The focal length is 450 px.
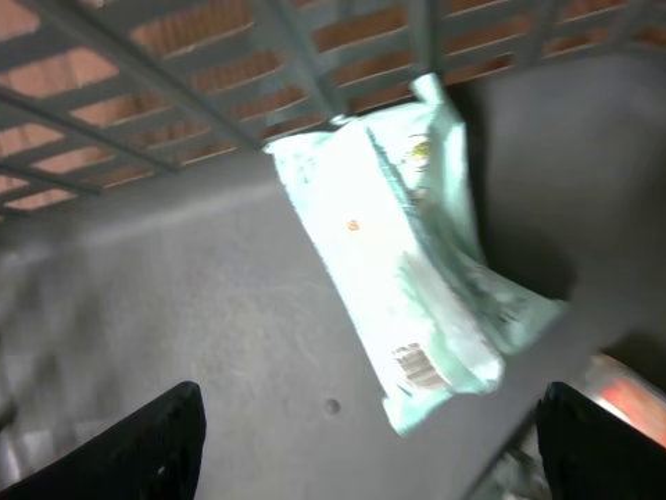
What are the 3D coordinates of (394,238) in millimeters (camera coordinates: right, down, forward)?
(22, -4, 160)

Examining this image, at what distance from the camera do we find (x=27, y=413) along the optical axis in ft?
0.745

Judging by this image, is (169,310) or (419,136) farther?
(169,310)

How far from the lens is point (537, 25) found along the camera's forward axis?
0.130 m

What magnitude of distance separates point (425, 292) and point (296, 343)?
0.222ft

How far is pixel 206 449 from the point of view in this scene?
209 mm

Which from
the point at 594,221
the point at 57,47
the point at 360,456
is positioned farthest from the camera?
the point at 360,456

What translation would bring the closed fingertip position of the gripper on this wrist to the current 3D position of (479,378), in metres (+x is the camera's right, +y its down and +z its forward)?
(0.047, 0.013, 0.065)

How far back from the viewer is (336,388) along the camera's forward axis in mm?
196

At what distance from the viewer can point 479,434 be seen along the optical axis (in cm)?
18.4

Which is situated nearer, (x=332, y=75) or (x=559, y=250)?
(x=332, y=75)

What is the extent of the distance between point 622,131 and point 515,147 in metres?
0.042

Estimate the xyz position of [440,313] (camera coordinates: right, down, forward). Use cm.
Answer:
(3.9, 2.3, 15.9)

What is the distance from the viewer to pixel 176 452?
0.088m

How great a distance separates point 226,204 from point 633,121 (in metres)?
0.171

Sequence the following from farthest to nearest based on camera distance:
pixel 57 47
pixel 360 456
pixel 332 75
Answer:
pixel 360 456
pixel 332 75
pixel 57 47

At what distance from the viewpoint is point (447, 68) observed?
148 mm

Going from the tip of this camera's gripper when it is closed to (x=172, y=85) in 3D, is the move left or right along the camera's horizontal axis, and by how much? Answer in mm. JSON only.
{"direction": "left", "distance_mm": 49}

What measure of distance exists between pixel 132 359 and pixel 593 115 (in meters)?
0.226

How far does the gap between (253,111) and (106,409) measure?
16.0cm

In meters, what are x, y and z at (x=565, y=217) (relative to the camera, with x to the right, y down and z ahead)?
(0.094, -0.013, 0.175)

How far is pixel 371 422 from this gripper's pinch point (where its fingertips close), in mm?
107

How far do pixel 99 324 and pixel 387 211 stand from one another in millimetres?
149

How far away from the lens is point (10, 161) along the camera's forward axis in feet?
0.500

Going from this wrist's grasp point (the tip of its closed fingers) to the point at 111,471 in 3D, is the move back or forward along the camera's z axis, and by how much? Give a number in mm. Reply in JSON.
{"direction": "back", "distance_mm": 27}

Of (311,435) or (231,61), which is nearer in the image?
(231,61)

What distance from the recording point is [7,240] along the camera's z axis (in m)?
0.220
